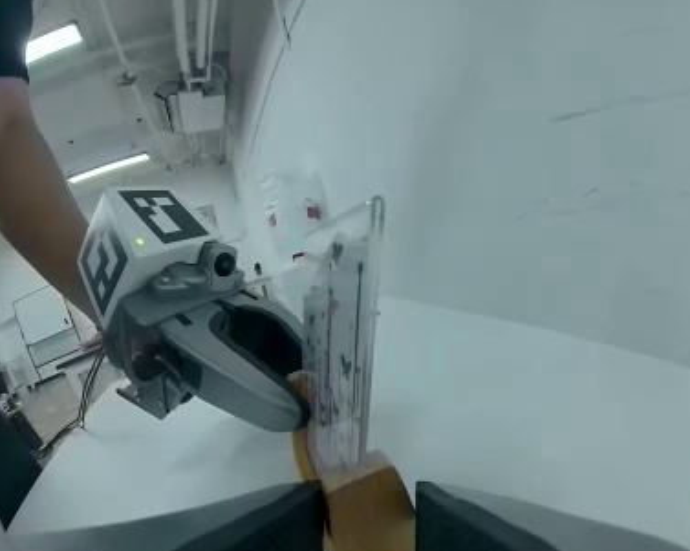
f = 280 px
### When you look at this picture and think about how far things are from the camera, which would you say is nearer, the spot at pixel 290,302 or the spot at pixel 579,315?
the spot at pixel 579,315

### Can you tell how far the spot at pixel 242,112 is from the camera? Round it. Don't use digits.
two hundred ninety-eight centimetres

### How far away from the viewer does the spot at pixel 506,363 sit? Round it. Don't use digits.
twenty-four centimetres

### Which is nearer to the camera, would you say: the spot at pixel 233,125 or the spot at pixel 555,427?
the spot at pixel 555,427

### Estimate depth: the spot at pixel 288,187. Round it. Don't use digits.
one hundred forty-two centimetres

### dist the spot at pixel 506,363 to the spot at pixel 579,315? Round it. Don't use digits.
thirty-one centimetres

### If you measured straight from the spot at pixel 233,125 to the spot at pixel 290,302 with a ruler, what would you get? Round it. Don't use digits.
three hundred forty-three centimetres

